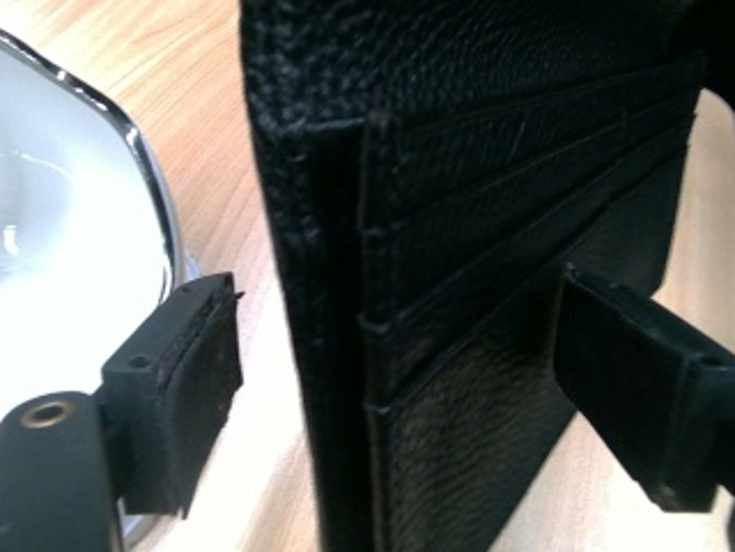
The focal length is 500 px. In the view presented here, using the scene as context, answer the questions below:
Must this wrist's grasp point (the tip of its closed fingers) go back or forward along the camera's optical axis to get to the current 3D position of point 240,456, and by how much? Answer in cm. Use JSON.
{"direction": "forward", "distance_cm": 6.2}

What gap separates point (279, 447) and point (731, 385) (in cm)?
14.8

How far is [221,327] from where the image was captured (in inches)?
3.46

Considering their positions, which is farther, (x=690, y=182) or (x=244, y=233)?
(x=690, y=182)

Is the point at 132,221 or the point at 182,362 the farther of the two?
the point at 132,221

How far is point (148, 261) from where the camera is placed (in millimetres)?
140

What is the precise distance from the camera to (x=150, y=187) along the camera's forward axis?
130 millimetres

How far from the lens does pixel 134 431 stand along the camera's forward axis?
0.067 metres

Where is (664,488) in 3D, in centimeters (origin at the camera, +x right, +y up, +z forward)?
(4.0, -2.9, 6.8)

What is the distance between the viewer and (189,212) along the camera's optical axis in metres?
0.226

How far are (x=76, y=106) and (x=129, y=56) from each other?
0.540 feet

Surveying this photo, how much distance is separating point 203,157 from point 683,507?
23.4 cm

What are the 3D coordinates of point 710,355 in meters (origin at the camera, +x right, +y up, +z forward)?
(0.045, -0.010, 0.067)

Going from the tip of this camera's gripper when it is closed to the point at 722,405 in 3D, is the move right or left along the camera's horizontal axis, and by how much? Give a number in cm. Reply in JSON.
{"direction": "right", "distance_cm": 4.1}

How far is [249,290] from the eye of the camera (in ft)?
0.693

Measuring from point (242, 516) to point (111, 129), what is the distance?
5.06 inches

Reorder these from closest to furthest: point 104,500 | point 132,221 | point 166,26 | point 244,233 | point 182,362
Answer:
point 104,500 → point 182,362 → point 132,221 → point 244,233 → point 166,26

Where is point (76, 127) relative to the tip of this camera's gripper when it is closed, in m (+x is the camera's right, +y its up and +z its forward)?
(-0.090, 0.051, 0.027)

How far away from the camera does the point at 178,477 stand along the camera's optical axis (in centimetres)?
6.9

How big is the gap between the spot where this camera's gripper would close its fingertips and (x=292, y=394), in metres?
0.093

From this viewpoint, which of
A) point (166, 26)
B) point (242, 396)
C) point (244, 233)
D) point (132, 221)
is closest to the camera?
point (132, 221)

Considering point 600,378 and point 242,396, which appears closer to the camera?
point 600,378

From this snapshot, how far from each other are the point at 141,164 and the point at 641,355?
0.121 m

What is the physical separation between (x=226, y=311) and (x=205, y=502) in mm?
108

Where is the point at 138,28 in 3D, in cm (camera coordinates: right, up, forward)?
(-13.4, 14.5, 28.5)

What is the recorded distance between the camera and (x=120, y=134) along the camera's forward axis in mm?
129

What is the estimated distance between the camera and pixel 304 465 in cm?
17.9
